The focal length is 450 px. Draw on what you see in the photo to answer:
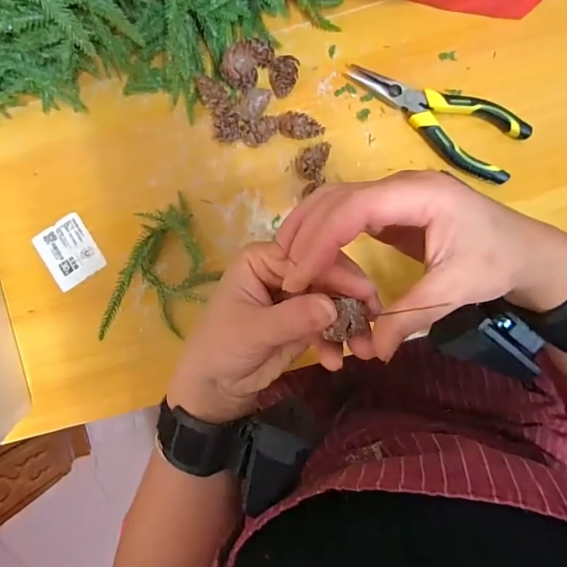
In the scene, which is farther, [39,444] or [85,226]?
[39,444]

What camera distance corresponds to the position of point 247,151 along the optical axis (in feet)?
1.306

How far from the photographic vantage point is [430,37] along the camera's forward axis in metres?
0.388

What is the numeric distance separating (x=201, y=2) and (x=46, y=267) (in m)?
0.267

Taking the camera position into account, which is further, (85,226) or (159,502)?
(85,226)

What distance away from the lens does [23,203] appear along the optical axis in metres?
0.411

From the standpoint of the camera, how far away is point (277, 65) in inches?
14.75

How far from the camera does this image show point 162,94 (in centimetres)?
39.9

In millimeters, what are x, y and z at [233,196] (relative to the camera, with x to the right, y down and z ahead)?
(-45, -79, 398)

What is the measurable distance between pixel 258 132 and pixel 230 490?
0.909ft

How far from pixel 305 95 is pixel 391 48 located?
87mm

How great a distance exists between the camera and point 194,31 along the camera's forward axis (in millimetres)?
365

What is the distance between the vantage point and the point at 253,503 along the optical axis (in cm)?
28.0

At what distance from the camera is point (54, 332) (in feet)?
1.332

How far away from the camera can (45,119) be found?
410mm

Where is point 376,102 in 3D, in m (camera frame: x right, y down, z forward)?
(0.082, -0.161, 0.389)

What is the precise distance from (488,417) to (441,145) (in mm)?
256

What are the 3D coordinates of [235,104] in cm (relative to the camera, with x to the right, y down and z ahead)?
(-4.1, -15.3, 37.5)

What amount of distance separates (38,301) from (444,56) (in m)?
0.428

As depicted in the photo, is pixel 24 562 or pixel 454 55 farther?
pixel 24 562

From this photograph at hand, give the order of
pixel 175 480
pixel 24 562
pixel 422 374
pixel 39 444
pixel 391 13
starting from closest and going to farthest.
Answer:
pixel 175 480
pixel 391 13
pixel 422 374
pixel 39 444
pixel 24 562

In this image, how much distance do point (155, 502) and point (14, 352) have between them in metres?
0.207

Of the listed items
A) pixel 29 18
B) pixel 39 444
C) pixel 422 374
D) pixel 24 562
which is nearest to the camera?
pixel 29 18
